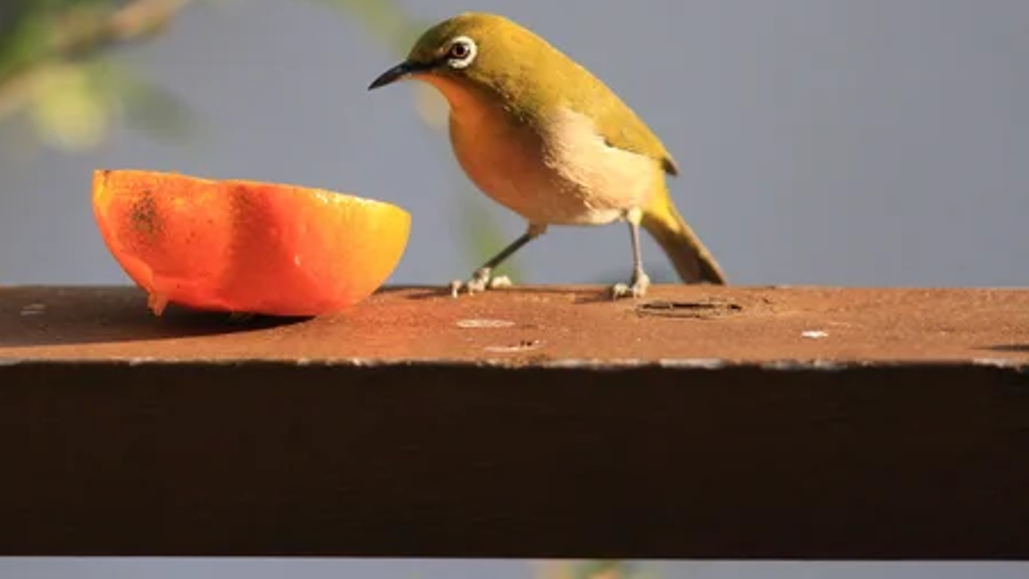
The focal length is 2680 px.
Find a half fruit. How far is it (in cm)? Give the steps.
Location: (246, 241)
Edge pixels: (98, 225), (398, 259)
Size in the image = sqrt((398 - 98)**2 + (259 - 225)**2) = 302 px
Real size ~ 6.2 cm
Distance = focal length * real size / size in the image = 2680 * 6.2 / 302 = 55.0 cm
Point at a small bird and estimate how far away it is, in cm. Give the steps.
Location: (550, 144)
Edge pixels: (423, 35), (723, 280)
Size in the image = sqrt((723 - 423)**2 + (280 - 35)**2) = 387 px
Real size ~ 10.1 cm
Distance = focal length * real size / size in the image = 2680 * 10.1 / 387 = 69.9 cm
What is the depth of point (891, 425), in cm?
50.8
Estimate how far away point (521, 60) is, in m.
0.701
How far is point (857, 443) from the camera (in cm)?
50.7
